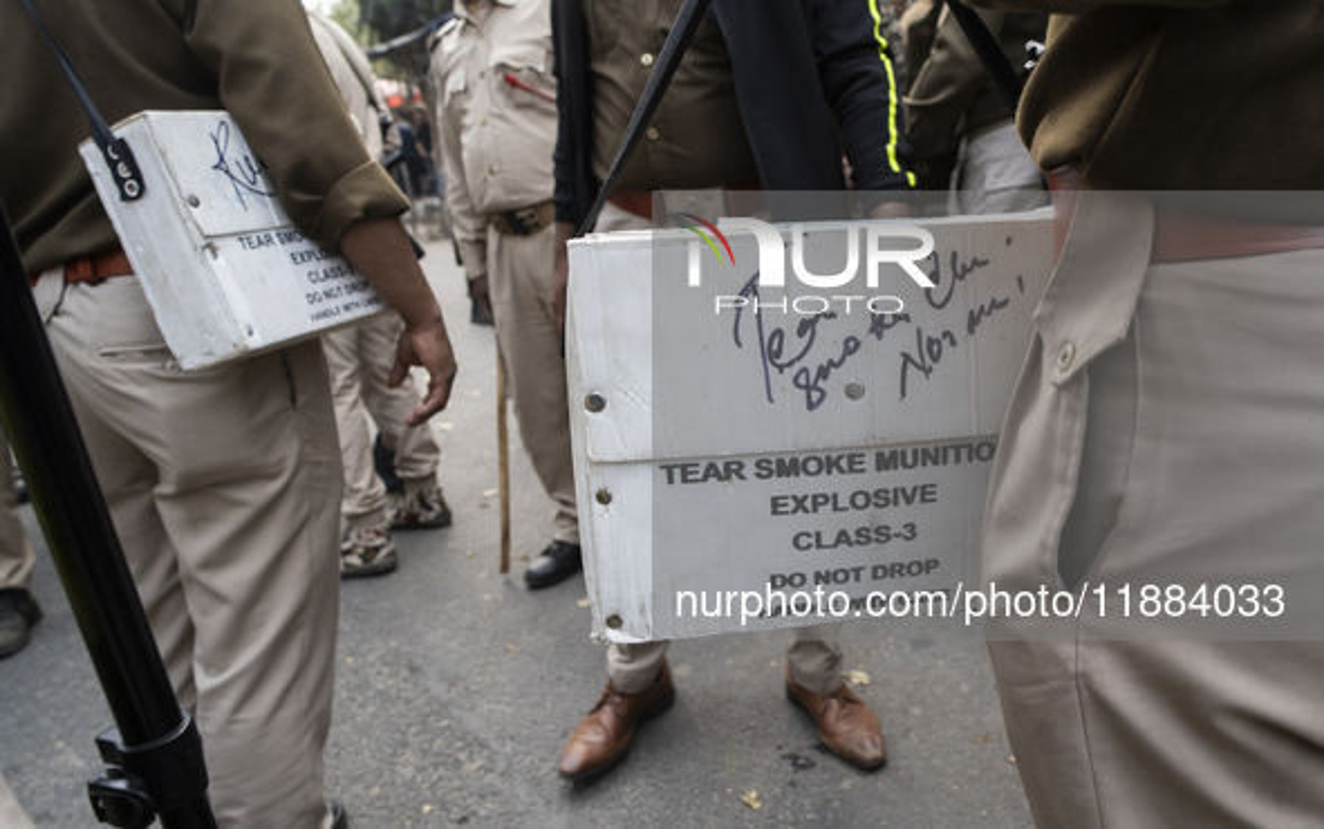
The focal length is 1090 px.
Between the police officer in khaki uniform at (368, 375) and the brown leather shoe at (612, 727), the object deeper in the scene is the police officer in khaki uniform.
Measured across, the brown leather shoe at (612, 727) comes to 0.09 m.
